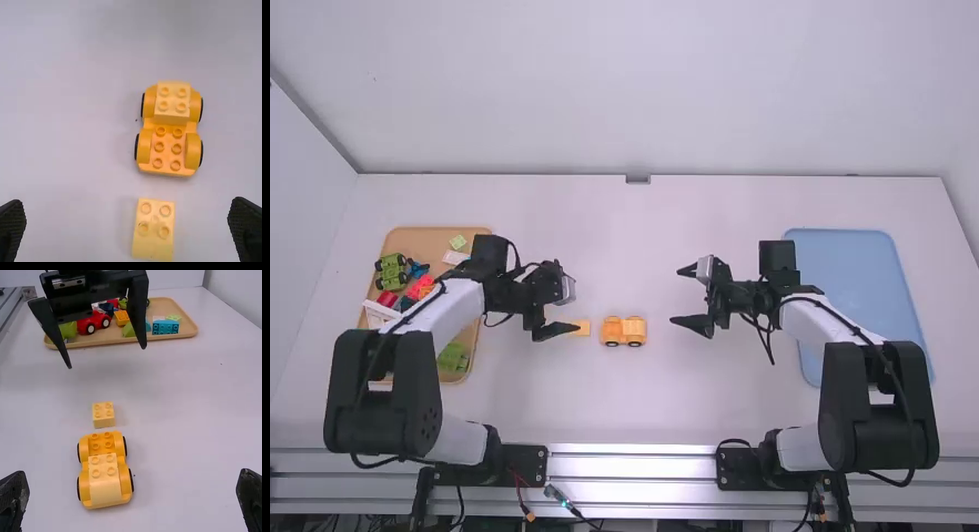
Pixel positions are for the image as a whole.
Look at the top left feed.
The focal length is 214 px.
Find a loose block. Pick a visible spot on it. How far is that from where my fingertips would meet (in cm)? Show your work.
Where the fingertips would meet: pixel (127, 210), depth ≈ 9.5 cm
Loose block: pixel (154, 235), depth ≈ 16.9 cm
Forward = object depth − fingertip depth = 16.9 − 9.5 = 7.4 cm
Right of the fingertips ≈ 2.2 cm
Down from the fingertips ≈ 4.7 cm
Total distance = √(forward² + right² + down²) = √(7.4² + 2.2² + 4.7²) = 9.0 cm
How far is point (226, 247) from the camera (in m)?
0.18
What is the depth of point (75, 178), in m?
0.21
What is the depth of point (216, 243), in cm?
18.0
